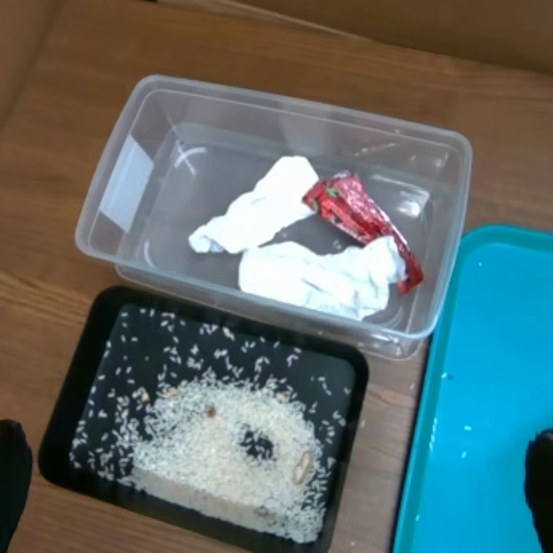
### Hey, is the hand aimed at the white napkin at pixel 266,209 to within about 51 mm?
No.

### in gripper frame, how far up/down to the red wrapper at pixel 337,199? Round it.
Down by 9 cm.

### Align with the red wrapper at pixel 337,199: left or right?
Right.

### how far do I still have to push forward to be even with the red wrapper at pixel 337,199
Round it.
Roughly 41 cm.

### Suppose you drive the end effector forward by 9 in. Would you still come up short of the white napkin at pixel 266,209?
Yes.

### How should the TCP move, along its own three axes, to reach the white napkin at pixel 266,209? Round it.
Left by 1 cm, down by 11 cm, forward by 42 cm.

